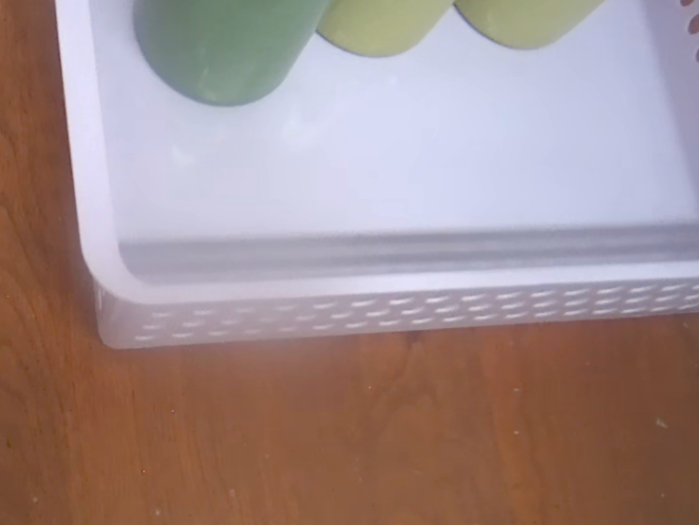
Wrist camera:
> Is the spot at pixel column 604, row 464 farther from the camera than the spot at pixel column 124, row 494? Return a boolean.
True
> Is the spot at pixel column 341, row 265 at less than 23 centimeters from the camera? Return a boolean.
False
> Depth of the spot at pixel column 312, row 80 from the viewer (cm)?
33.4 centimeters
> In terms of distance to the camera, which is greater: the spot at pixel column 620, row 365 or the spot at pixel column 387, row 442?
The spot at pixel column 620, row 365
